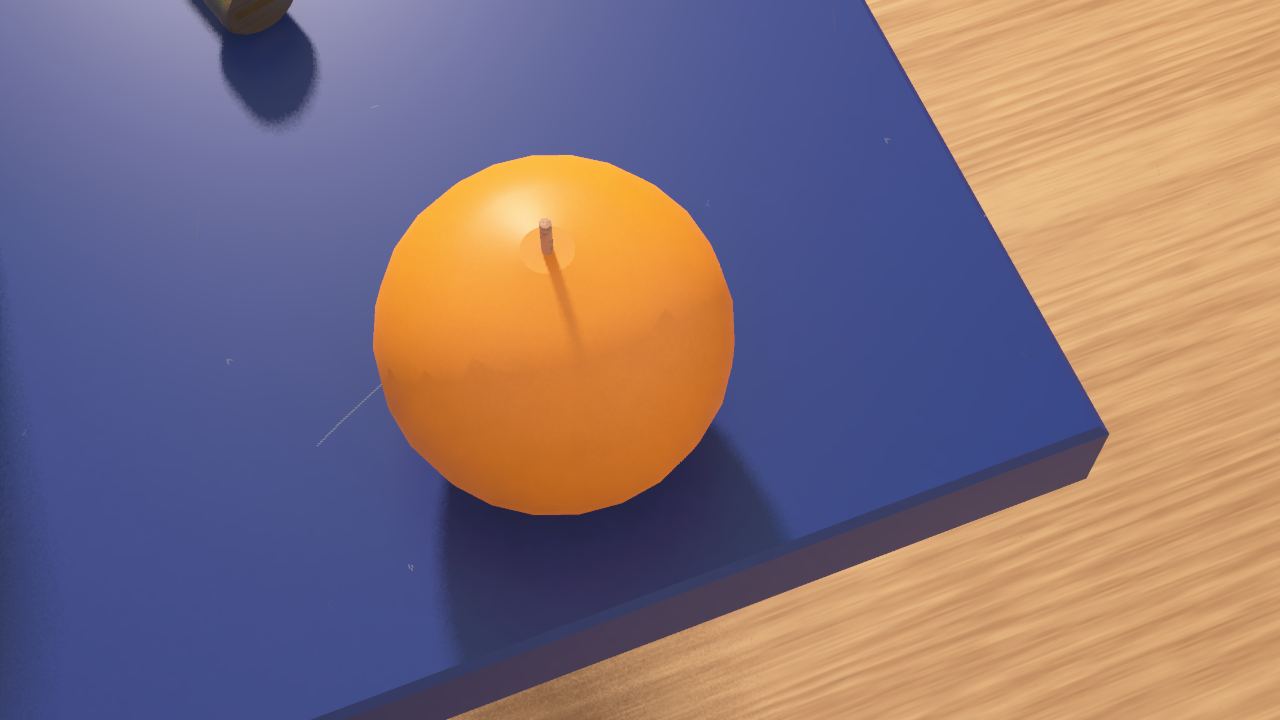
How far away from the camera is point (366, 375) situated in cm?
44.8

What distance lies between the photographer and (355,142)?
479mm

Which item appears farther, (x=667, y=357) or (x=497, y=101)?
(x=497, y=101)

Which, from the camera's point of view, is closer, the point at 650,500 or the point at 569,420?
the point at 569,420

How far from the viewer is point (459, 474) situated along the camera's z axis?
395 millimetres

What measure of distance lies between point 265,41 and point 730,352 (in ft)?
0.56

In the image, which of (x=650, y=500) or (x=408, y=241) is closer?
(x=408, y=241)

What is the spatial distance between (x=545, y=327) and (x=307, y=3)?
17.0cm

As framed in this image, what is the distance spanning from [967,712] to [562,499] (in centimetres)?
91.6

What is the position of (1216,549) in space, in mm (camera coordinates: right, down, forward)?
(404, 133, 1307)

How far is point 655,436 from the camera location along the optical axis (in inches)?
15.21

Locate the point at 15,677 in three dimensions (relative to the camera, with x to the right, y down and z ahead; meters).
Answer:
(-0.138, 0.070, 0.413)

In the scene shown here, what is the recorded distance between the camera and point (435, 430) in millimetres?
387

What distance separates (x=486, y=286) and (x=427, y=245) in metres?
0.02

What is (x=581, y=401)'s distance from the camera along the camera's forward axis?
376 millimetres

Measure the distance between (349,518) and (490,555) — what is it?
0.03 meters

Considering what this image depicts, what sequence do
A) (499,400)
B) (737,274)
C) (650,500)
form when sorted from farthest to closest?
(737,274) > (650,500) > (499,400)

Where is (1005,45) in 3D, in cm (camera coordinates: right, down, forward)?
(29.6, -25.4, 151.0)

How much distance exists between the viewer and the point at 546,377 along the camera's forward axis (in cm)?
37.3

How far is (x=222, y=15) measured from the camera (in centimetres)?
48.1

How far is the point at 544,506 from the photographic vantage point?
1.301 feet

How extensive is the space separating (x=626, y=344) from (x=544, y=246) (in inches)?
1.01

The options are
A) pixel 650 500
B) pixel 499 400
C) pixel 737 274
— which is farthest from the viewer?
pixel 737 274
